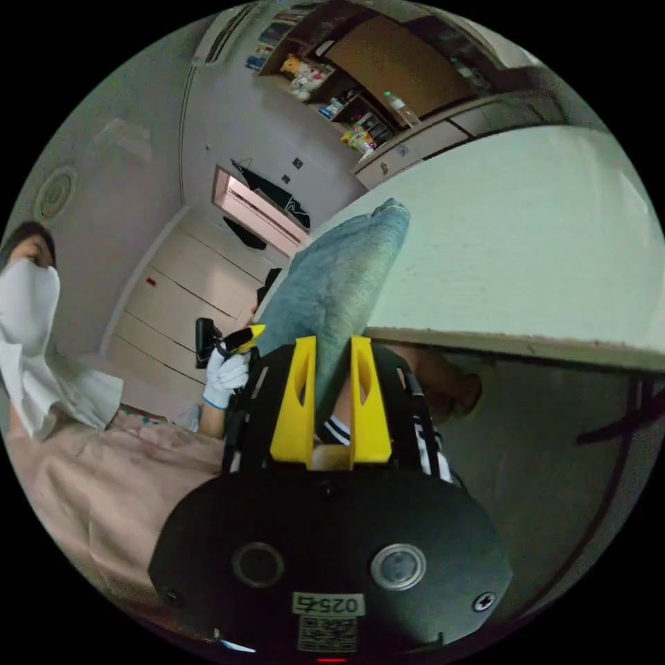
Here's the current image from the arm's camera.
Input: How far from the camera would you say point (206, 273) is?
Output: I'd estimate 3030 mm.
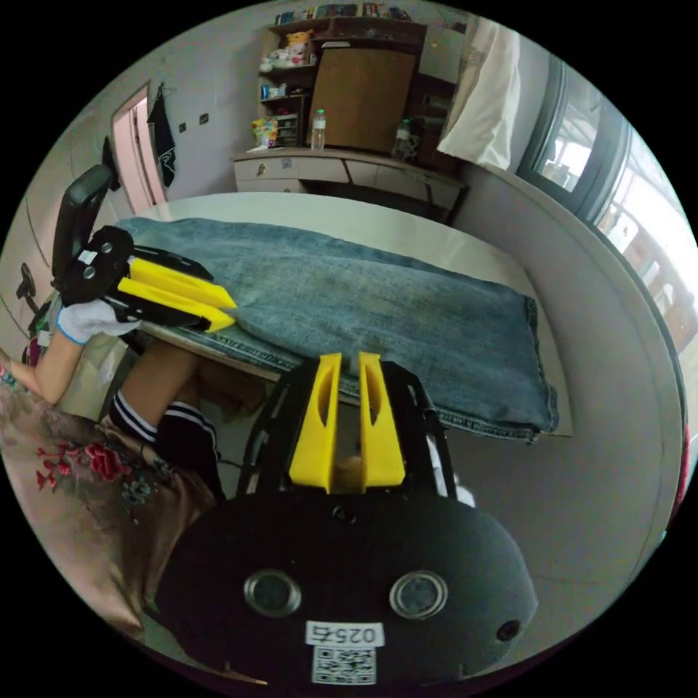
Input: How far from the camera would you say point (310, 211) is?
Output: I'd estimate 399 mm.
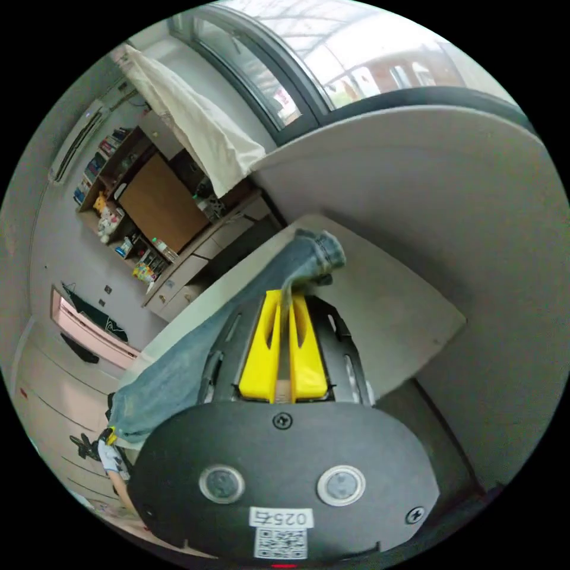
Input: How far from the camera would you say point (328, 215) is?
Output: I'd estimate 448 mm.
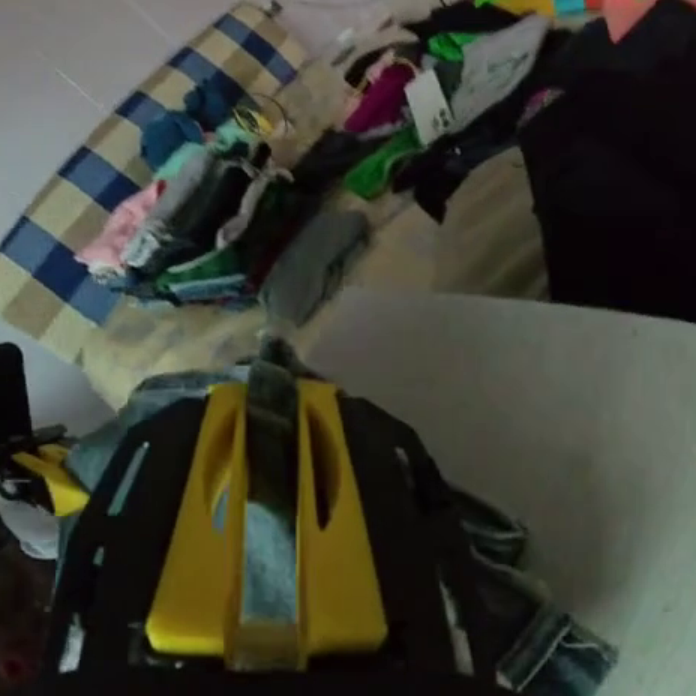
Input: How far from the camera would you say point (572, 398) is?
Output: I'd estimate 159 mm.
